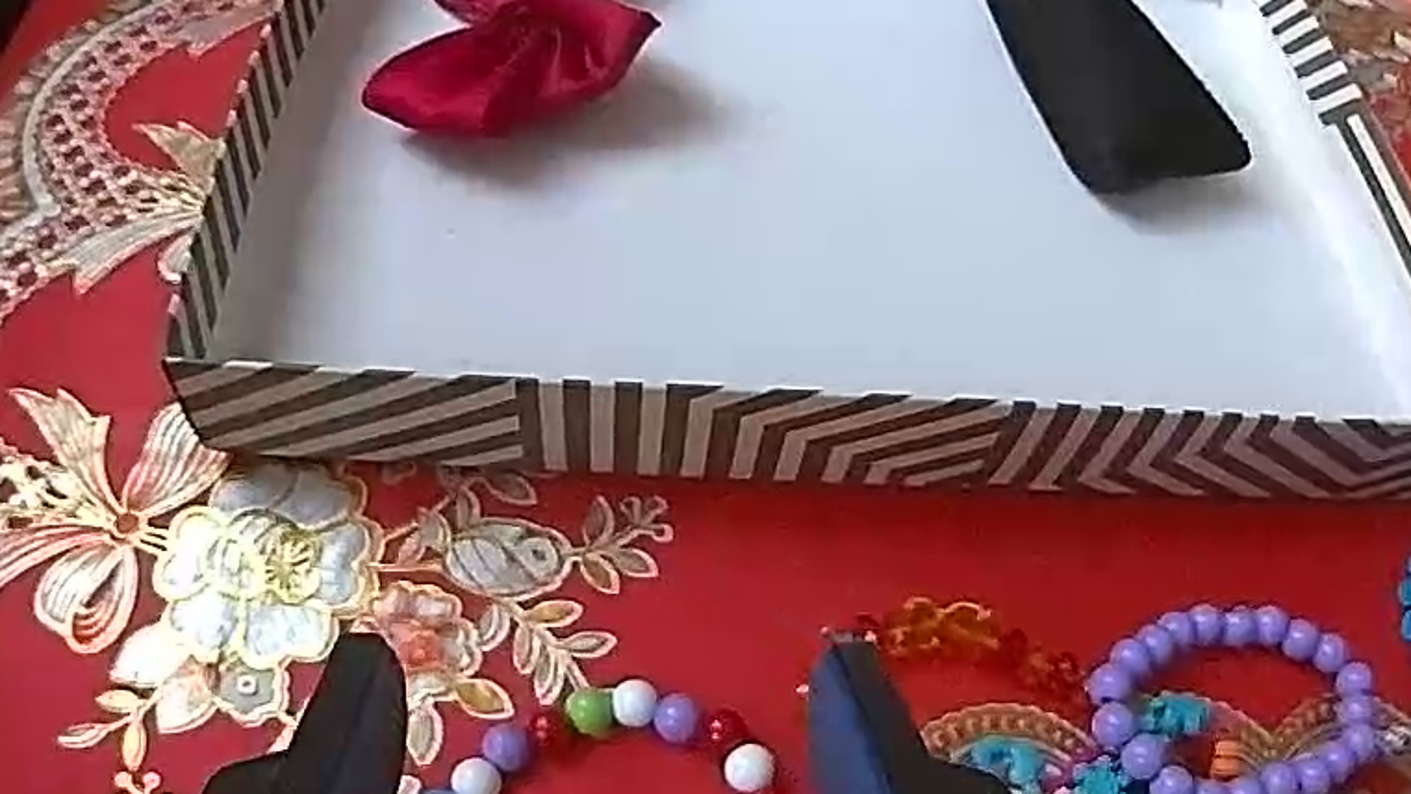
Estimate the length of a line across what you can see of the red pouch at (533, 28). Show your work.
Actual size ≈ 7.6 cm
Edge pixels: (368, 77), (626, 1)
Apparent size = √((626 − 368)² + (77 − 1)²) = 269 px
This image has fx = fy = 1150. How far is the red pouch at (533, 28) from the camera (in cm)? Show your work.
Distance = focal length × actual size / apparent size = 1150 × 7.6 / 269 = 32.5 cm
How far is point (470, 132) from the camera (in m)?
0.296
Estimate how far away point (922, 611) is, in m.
0.233
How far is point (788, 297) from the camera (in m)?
0.288
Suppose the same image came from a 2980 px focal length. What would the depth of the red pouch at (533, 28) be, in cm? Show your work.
Distance = focal length × actual size / apparent size = 2980 × 7.6 / 269 = 84.2 cm
